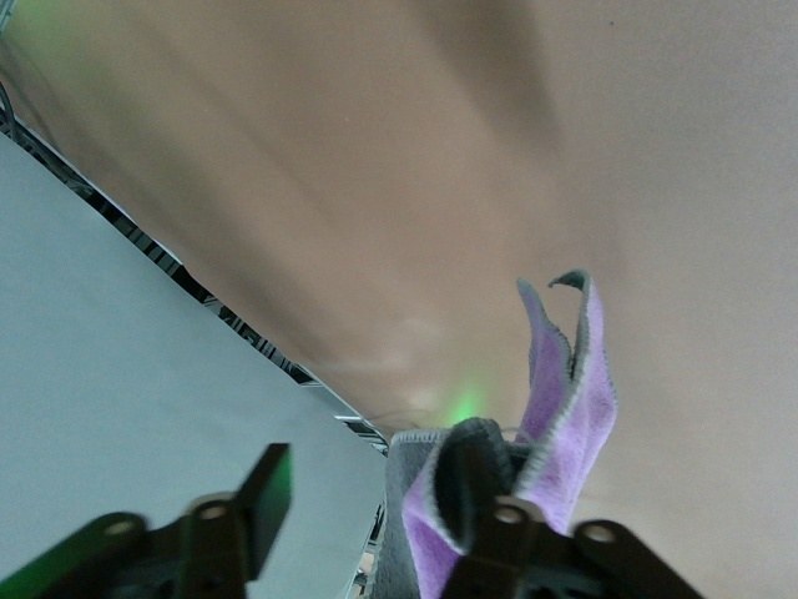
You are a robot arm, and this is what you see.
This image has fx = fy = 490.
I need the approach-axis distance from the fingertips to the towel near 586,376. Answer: About 2.7cm
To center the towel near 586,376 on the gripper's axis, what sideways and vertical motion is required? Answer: Right 8.2cm, up 3.2cm
